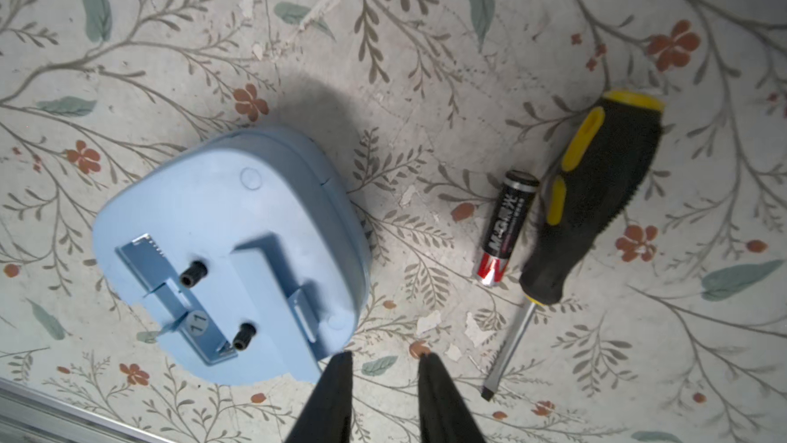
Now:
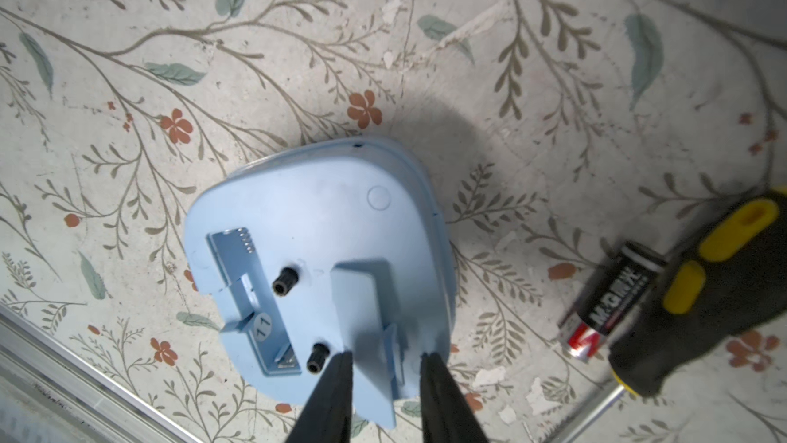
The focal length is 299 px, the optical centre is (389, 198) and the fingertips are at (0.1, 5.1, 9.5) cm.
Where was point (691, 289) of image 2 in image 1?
[559, 200]
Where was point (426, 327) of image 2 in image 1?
[328, 286]
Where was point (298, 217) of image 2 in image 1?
[188, 212]
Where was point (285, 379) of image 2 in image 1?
[226, 364]
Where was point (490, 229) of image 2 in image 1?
[391, 188]
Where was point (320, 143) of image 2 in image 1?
[207, 142]
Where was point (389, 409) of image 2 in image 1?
[315, 368]
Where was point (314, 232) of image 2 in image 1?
[205, 223]
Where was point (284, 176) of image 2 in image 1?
[164, 178]
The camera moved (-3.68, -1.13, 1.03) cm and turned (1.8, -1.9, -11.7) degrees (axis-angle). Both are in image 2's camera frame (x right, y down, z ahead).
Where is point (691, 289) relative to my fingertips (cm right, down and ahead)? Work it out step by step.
In image 1: (559, 200)
Lens distortion: small
Corrected for the turn = (559, 200) rotated by (-1.8, 1.9, 11.7) degrees = (568, 246)
Parallax in x = 568 - 691 = -123 px
Pixels from centre = 568 - 389 = 179 px
Depth = (focal length * move right - pixels from centre * move ahead) / parallax = (299 * (-3.68) - 179 * 1.03) / (-123) = (-1100.32 - 184.37) / (-123) = -1284.69 / (-123) = 10.4 cm
Right of the camera ≈ 10.6 cm
Down from the camera ≈ 3.0 cm
From the fingertips = (right, down, depth) - fingertips = (10.6, 3.0, 10.4) - (0.1, 5.1, 9.5) = (10.5, -2.1, 0.9) cm
Would closing now pinch that exact spot? no
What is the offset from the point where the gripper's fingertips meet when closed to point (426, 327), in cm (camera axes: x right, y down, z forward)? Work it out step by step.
In image 1: (328, 286)
Lens distortion: small
Corrected for the turn = (328, 286) rotated by (-1.8, 1.9, 11.7) degrees = (320, 282)
Parallax in x = 320 - 426 = -106 px
Pixels from centre = 320 - 389 = -69 px
Depth = (focal length * move right - pixels from centre * move ahead) / parallax = (299 * (-3.68) - (-69) * 1.03) / (-106) = (-1100.32 - (-71.07)) / (-106) = -1029.25 / (-106) = 9.7 cm
Right of the camera ≈ 1.2 cm
Down from the camera ≈ 3.9 cm
From the fingertips = (right, down, depth) - fingertips = (1.2, 3.9, 9.7) - (0.1, 5.1, 9.5) = (1.1, -1.2, 0.2) cm
Would closing now pinch that exact spot? maybe
